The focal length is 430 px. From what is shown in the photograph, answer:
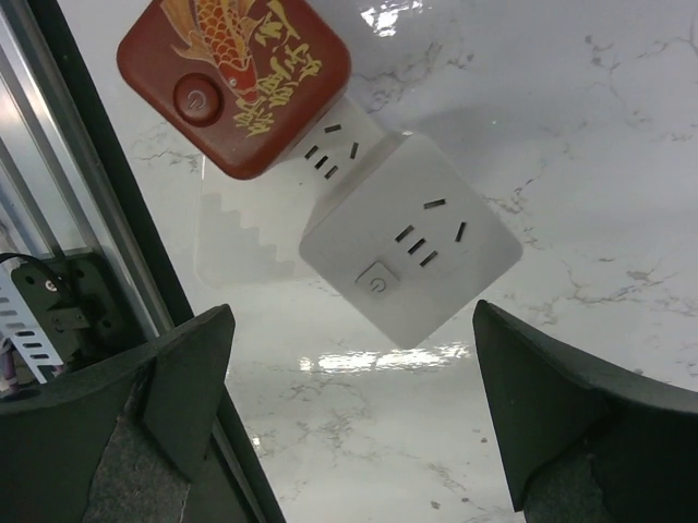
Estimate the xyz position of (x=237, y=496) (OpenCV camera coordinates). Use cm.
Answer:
(-10.6, 21.1, 38.3)

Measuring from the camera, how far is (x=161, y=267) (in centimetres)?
28.3

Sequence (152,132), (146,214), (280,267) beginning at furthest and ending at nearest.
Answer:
(146,214) → (152,132) → (280,267)

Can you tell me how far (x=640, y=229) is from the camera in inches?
8.86

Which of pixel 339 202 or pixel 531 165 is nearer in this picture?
pixel 339 202

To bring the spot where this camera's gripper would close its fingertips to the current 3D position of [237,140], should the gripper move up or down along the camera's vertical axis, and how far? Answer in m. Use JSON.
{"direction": "up", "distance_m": 0.058}

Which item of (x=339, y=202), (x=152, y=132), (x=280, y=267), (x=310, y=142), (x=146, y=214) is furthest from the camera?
(x=146, y=214)

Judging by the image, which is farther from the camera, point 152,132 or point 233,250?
point 152,132

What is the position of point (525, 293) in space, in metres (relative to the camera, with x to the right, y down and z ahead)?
(0.101, 0.018, 0.252)

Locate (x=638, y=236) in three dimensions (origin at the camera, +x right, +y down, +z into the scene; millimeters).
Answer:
(152, -14, 227)

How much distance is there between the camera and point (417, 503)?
354 mm

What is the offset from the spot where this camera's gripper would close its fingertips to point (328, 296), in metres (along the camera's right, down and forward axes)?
(-0.015, 0.003, 0.122)

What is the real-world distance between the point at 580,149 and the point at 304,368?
218mm

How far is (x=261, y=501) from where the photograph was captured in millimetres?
389

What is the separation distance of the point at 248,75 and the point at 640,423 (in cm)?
12.9

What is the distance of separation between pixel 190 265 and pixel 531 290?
212 millimetres

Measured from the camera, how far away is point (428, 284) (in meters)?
0.153

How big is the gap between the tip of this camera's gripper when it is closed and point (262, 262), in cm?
7.9

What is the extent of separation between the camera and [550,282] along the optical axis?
246 mm

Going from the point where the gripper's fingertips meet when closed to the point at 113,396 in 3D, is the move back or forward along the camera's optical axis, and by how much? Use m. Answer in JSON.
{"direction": "back", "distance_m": 0.072}

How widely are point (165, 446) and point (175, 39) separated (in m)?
0.113

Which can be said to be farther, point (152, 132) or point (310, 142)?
point (152, 132)

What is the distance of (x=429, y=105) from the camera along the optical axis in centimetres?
21.1

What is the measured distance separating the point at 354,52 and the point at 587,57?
107mm

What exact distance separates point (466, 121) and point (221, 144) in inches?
5.06

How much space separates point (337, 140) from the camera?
0.193m

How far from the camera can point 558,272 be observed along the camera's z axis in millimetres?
242
